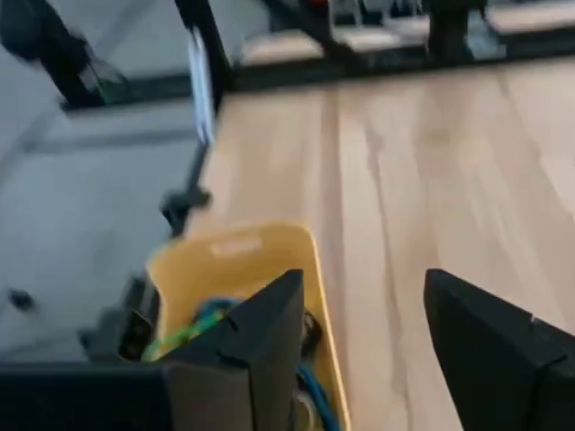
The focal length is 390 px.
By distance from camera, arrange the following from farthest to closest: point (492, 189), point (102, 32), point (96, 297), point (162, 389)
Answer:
point (102, 32)
point (96, 297)
point (492, 189)
point (162, 389)

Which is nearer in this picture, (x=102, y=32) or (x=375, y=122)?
(x=375, y=122)

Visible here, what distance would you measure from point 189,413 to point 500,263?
376 mm

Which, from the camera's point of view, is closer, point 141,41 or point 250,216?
point 250,216

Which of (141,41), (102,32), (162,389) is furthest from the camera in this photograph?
(102,32)

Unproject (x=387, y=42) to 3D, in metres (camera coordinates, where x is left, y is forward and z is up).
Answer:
(-0.165, 0.623, 0.285)

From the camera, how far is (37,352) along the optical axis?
1.32m

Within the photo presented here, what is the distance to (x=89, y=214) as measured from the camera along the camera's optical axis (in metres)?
1.71

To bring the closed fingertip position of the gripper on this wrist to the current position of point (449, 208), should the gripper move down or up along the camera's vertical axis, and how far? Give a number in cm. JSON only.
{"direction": "up", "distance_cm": 2.6}

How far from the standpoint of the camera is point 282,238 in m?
0.34

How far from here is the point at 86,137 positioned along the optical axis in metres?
2.12

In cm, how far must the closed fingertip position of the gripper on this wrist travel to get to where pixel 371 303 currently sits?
25.8

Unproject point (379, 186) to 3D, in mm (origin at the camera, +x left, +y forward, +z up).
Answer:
(-107, 444, 34)

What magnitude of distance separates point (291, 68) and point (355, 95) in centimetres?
12.0

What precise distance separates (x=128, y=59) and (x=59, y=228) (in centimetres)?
133.7

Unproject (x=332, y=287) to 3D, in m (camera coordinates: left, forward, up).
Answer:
(-0.044, 0.371, -0.070)

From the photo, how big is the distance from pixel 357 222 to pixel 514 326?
1.154 ft

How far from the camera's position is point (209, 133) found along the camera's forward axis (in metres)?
0.56

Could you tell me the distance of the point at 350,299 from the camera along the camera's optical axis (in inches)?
14.12

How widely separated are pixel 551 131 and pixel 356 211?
10.61 inches

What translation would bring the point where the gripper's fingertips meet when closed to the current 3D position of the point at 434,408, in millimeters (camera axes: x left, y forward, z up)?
(-91, 177, -129)

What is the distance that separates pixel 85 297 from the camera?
1430mm

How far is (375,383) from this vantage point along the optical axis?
305 millimetres

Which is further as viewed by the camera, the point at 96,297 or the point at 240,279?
the point at 96,297

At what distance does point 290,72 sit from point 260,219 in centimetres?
28.7

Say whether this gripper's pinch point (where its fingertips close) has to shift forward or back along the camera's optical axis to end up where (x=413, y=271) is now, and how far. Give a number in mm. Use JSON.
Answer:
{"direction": "forward", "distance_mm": 257}

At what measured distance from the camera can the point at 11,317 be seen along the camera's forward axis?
1434 mm
